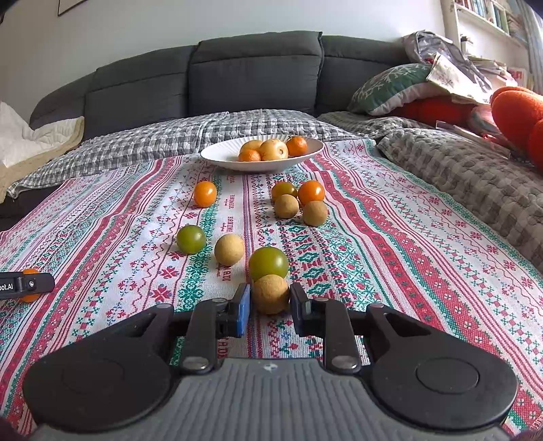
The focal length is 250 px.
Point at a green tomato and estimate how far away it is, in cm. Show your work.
Position in the image: (267, 263)
Edges: (248, 266), (287, 260)
Size in the image = √((287 - 248)² + (266 - 260)²) = 39 px
Real size ≈ 2.8 cm
Depth = focal length · real size / size in the image = 250 · 2.8 / 39 = 17.9 cm
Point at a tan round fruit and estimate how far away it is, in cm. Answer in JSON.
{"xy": [270, 292], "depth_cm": 13.9}
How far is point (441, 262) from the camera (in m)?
0.184
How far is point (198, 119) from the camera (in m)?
0.872
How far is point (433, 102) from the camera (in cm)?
54.3
